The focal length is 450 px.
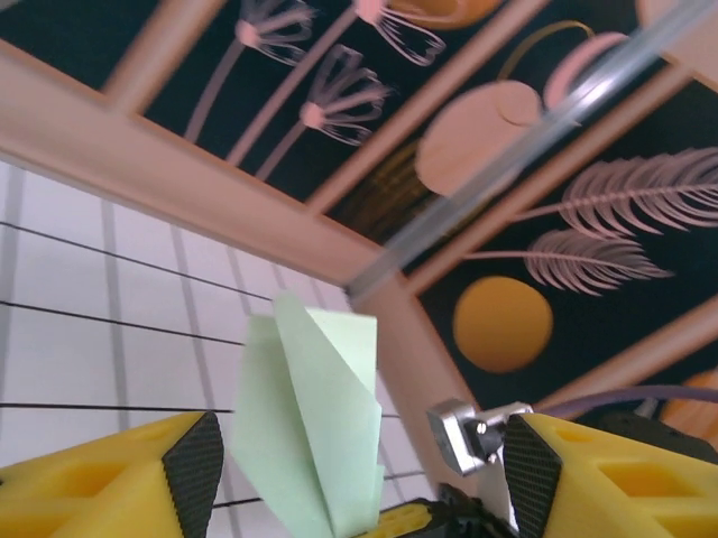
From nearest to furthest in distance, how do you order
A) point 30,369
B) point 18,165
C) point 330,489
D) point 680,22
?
point 330,489
point 30,369
point 18,165
point 680,22

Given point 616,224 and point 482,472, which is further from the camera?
point 616,224

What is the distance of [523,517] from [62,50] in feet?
1.955

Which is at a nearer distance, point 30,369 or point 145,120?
point 30,369

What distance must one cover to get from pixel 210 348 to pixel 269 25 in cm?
40.4

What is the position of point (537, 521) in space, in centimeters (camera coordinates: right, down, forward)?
(3.2, 4.5, 7.8)

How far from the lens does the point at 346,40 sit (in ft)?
1.928

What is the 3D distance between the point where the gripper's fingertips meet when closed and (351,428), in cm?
17.7

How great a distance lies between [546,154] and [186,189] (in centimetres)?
65.7

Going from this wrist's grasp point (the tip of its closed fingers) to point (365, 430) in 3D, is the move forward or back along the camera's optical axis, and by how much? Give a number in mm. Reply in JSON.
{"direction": "forward", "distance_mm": 169}

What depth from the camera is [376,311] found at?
39.03 inches

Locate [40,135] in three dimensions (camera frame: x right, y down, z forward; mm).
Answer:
(-379, -164, 527)

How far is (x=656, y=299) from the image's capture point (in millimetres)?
682

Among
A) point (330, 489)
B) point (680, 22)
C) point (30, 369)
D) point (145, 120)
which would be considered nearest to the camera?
point (330, 489)

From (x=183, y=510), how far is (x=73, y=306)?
45.1 centimetres

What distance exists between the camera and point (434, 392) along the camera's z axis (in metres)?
0.852

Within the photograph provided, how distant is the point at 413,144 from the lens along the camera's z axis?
777 millimetres

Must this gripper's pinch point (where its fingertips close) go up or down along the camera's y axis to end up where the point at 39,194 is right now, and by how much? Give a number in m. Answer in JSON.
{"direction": "up", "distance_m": 0.123}

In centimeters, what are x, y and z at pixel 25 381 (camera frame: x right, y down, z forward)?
(-27.9, 9.3, 36.9)

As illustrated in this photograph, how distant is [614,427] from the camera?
274mm

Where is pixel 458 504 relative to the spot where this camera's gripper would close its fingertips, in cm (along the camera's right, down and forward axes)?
(6.4, 11.6, 19.0)

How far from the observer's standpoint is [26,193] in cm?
49.1

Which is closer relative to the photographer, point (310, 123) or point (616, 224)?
point (310, 123)

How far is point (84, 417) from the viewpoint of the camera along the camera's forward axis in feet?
1.266

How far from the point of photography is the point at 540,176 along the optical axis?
0.848 metres

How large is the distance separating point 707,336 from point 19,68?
933 millimetres

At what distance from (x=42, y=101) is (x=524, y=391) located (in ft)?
2.650
